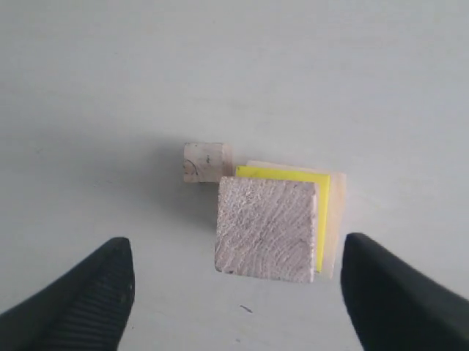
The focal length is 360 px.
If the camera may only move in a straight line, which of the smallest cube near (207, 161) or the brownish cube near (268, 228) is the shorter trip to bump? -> the brownish cube
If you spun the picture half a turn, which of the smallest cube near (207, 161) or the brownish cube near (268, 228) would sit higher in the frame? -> the brownish cube
